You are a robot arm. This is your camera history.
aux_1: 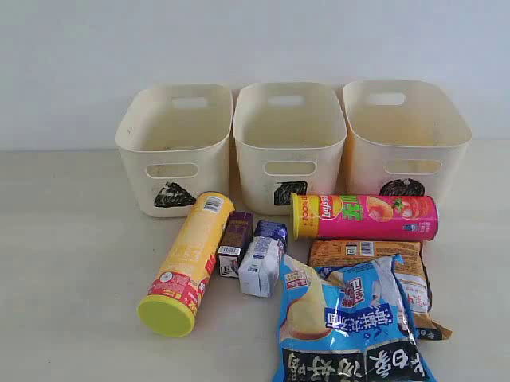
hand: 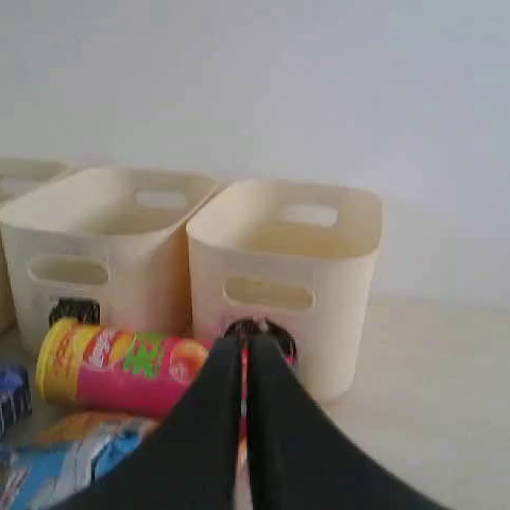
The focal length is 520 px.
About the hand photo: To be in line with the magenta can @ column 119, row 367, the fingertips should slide ten centimetres left.
